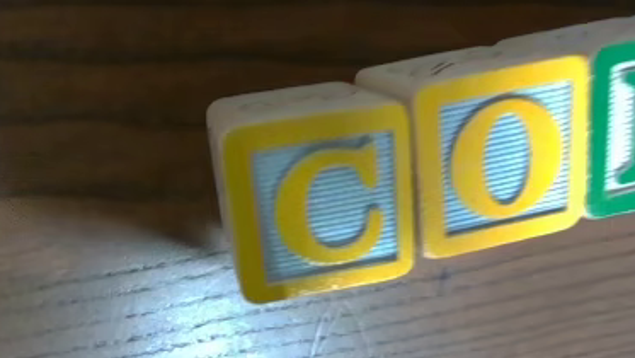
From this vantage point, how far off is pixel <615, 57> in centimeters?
9.4
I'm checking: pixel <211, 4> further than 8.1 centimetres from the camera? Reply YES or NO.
YES.
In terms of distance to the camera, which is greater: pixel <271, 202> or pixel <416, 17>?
pixel <416, 17>
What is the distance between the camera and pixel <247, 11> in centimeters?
10.6
